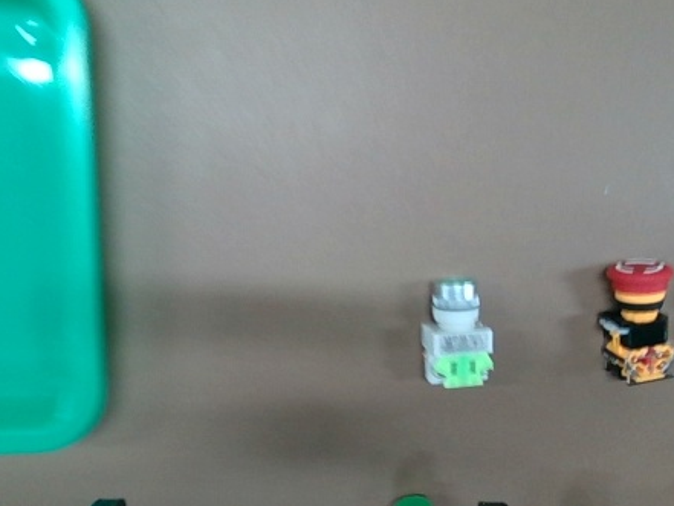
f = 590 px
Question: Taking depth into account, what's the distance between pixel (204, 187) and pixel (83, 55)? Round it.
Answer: 9 centimetres.

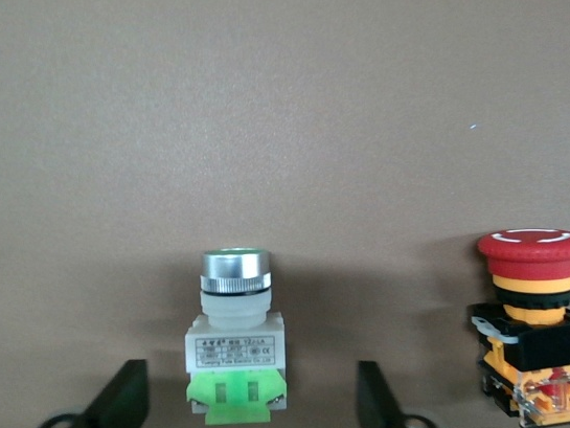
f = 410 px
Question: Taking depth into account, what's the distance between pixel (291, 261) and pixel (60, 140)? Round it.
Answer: 11 centimetres.

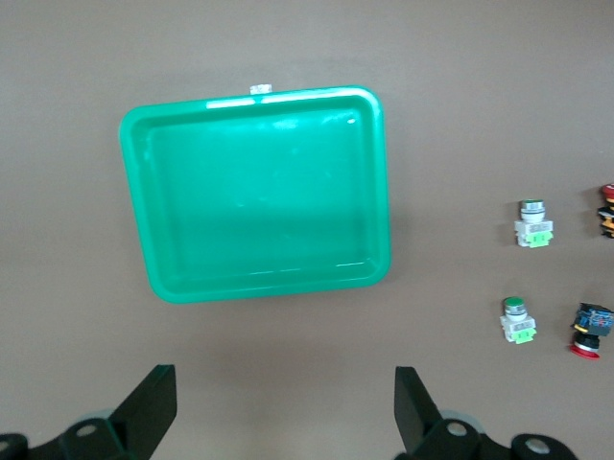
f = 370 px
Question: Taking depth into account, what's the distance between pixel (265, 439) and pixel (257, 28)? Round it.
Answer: 61 centimetres.

